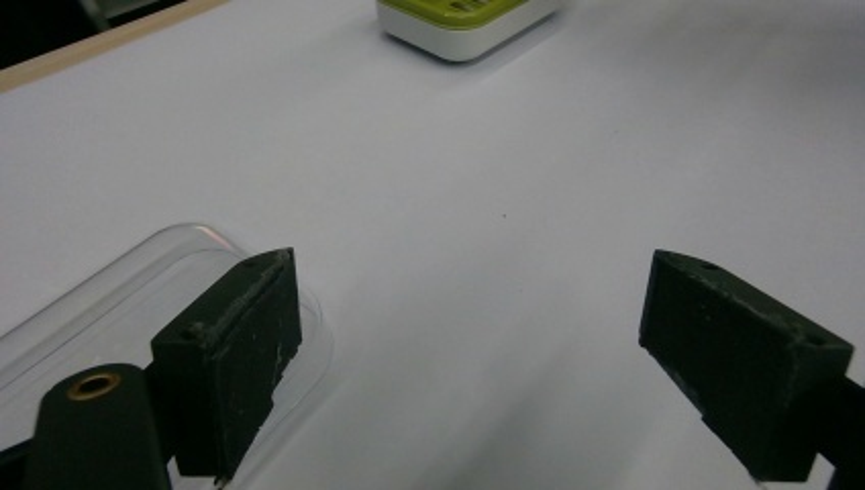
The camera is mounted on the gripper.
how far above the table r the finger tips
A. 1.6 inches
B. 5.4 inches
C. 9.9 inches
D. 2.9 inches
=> D. 2.9 inches
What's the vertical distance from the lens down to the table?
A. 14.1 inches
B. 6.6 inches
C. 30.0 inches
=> B. 6.6 inches
